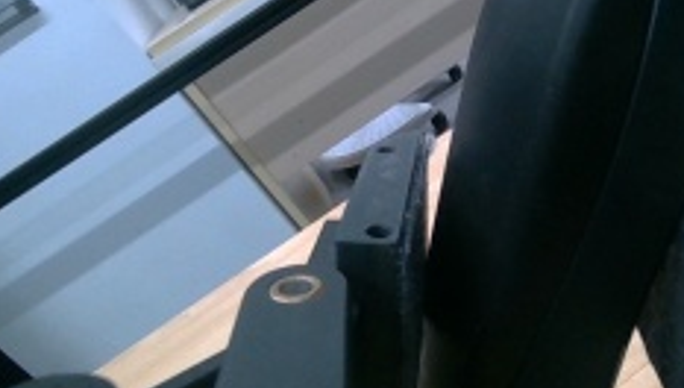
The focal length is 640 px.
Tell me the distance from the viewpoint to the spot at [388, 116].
I'd estimate 2.1 m.
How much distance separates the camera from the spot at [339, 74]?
It's 1.5 m away.
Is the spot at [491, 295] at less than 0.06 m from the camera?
No.
